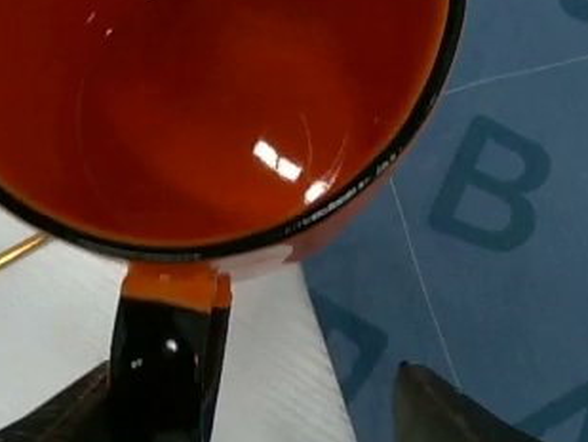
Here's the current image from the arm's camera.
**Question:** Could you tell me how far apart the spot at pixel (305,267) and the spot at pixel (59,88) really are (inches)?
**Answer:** 7.3in.

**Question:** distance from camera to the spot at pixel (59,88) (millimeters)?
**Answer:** 155mm.

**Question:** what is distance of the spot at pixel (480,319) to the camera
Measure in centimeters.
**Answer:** 32.3cm.

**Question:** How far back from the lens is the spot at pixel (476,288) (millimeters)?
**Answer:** 326mm.

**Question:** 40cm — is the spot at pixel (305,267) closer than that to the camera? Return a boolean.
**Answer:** True

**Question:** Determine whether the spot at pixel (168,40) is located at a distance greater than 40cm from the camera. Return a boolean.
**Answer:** False

